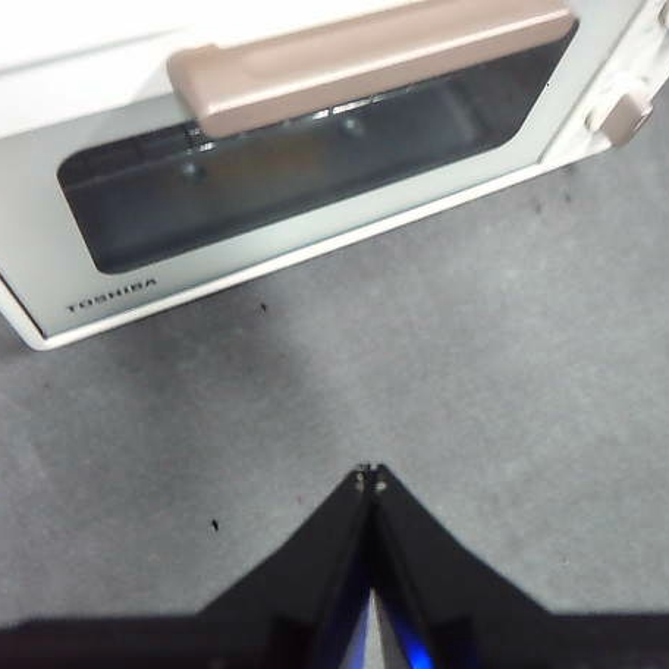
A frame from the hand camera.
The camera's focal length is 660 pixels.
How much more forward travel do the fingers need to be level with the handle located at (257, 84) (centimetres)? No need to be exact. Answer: 10cm.
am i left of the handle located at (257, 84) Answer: No.
